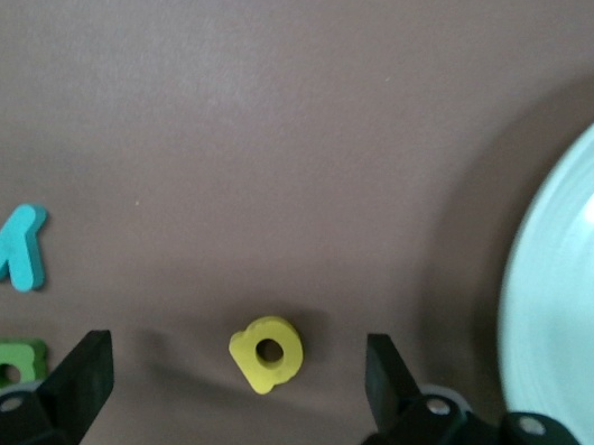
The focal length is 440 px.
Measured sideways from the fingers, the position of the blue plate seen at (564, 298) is 11.9 cm right.
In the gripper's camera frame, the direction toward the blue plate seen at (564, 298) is up.
